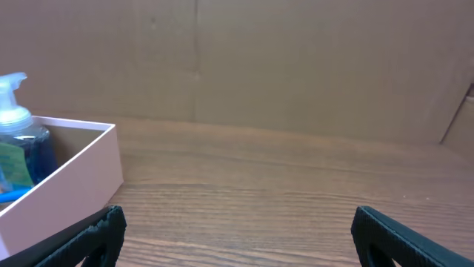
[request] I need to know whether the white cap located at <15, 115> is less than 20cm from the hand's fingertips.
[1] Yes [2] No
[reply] [2]
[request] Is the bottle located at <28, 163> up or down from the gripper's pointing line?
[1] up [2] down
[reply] [2]
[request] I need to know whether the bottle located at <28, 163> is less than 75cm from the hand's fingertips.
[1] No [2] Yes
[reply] [2]
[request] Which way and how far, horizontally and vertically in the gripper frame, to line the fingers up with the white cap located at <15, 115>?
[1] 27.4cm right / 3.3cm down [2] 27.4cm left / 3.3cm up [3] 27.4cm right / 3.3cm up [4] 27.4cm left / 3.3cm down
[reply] [4]
